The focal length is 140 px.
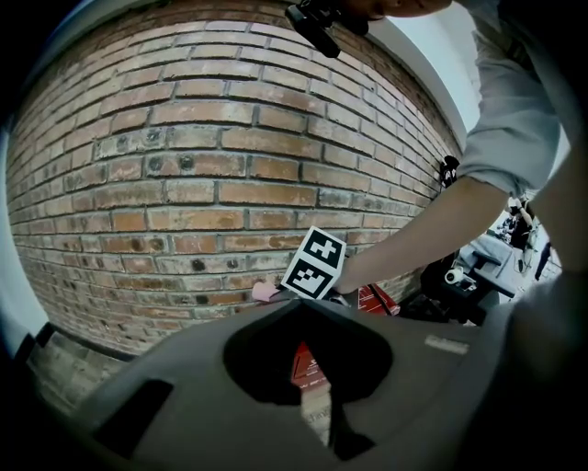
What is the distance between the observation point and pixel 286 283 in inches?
7.75

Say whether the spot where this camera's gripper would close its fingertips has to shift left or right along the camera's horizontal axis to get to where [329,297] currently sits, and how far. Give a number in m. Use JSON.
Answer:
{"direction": "right", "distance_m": 0.050}

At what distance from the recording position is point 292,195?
1.092ft

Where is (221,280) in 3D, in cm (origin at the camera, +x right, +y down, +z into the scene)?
(-20.0, 12.5, 33.7)

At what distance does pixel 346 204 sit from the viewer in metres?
0.397

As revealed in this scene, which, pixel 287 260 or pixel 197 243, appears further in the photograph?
pixel 287 260

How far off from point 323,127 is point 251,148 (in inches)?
7.55

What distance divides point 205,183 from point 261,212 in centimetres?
14.0

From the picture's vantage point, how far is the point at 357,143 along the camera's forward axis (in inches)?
13.58

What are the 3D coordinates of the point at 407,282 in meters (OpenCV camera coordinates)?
(0.792, 0.350, 0.799)

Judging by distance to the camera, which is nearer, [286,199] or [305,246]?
[305,246]

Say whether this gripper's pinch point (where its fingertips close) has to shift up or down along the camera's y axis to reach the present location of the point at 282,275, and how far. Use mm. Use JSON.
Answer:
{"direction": "down", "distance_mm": 70}

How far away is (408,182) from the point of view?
0.475 meters

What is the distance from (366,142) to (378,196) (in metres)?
0.187

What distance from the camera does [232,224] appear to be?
30.6 cm

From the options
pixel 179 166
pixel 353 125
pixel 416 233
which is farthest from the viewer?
pixel 353 125

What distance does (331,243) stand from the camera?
20.3cm

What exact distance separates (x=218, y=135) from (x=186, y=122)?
0.079 meters

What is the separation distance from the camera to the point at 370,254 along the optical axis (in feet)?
0.602

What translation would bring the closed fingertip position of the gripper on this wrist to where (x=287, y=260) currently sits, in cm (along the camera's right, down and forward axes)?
(-3.3, 2.3, 27.7)

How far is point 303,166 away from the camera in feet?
1.041

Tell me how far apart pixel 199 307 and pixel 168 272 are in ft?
0.464

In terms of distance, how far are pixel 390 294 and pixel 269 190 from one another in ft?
3.081

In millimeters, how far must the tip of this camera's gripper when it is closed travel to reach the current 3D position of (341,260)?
94

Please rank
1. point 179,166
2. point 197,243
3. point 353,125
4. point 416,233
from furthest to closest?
point 353,125 > point 197,243 > point 179,166 > point 416,233

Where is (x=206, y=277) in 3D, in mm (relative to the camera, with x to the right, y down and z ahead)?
(-236, 115, 319)

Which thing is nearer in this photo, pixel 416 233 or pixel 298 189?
pixel 416 233
